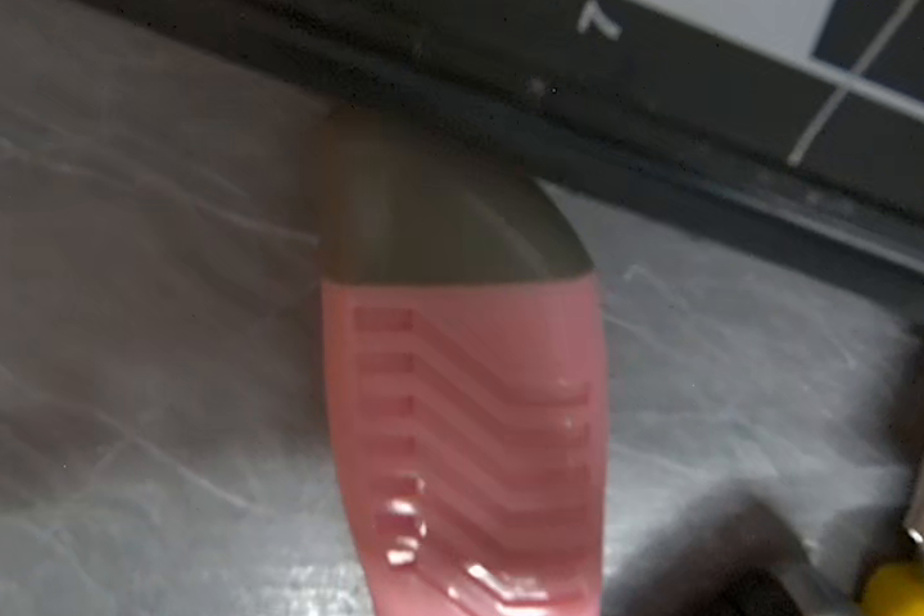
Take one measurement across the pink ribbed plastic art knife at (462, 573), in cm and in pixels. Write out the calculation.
True size ≈ 2.9 cm
Edge pixels: (367, 577), (599, 568)
Apparent size = sqrt((599 - 367)^2 + (577 - 568)^2) = 232 px
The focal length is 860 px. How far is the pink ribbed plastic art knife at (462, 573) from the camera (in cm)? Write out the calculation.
Depth = focal length * true size / apparent size = 860 * 2.9 / 232 = 10.8 cm
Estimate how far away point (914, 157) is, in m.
0.075
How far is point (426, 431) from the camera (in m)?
0.103
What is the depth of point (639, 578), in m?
0.125
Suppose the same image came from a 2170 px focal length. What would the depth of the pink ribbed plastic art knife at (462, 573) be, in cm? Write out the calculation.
Depth = focal length * true size / apparent size = 2170 * 2.9 / 232 = 27.1 cm
